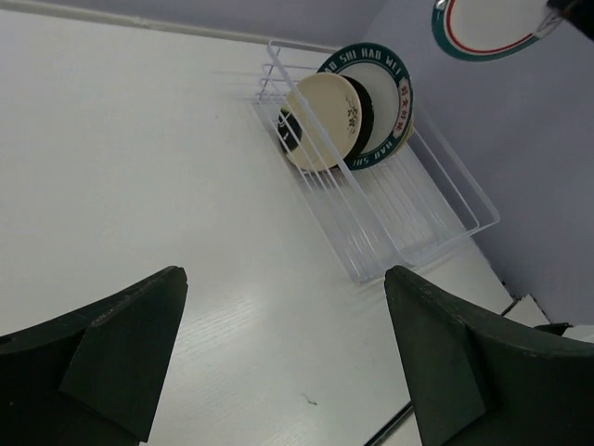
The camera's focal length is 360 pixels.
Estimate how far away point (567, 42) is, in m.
0.63
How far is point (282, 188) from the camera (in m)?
0.57
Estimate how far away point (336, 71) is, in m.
0.60
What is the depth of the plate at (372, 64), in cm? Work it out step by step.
True size: about 18.4 cm
Edges: (355, 45), (388, 155)
Size in the image = sqrt((388 - 355)^2 + (155 - 45)^2) = 115 px
Distance from the camera = focal length * true size / size in the image = 360 * 18.4 / 115 = 57.6 cm
